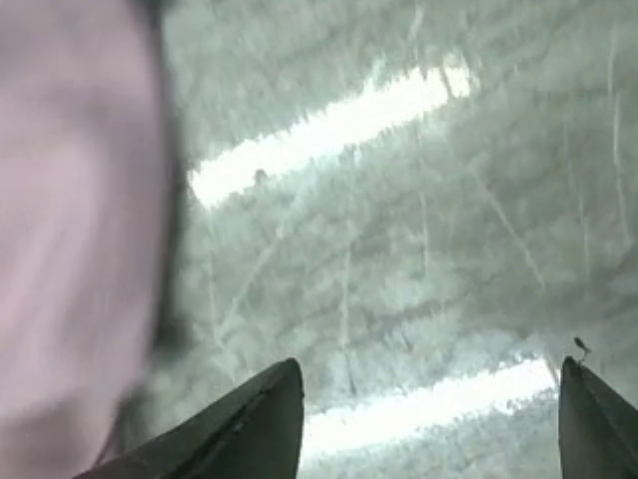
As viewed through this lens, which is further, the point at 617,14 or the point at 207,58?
the point at 207,58

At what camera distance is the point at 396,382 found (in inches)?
8.25

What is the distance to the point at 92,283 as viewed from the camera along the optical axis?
0.814ft

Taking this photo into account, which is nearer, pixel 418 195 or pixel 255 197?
pixel 418 195

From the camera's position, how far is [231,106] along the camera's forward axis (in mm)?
217

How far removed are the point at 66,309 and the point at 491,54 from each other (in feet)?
0.50

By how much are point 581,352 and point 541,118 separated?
5.8cm

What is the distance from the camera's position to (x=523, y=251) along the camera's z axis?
0.19 meters

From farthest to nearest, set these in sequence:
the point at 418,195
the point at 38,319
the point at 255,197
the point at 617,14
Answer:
the point at 38,319 > the point at 255,197 > the point at 418,195 > the point at 617,14

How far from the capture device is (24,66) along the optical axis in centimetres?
24.3

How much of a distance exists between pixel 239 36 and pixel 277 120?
23mm

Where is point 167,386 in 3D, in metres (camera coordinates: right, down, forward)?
(-0.044, 0.044, 0.242)

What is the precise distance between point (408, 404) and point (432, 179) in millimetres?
61

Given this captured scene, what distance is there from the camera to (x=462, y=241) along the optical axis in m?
0.20

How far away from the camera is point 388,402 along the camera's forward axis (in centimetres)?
21.2

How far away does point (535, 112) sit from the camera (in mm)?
182

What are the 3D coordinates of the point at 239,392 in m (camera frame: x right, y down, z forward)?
(-0.013, 0.025, 0.130)

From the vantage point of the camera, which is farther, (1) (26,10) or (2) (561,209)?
(1) (26,10)

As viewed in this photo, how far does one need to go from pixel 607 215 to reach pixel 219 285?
10.9 cm

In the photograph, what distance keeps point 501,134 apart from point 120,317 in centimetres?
12.8

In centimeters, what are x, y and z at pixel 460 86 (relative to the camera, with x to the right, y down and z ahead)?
(3.4, -3.7, 18.9)

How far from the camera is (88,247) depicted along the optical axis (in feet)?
0.81

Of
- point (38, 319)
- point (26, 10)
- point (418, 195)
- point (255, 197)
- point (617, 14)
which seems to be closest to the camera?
point (617, 14)
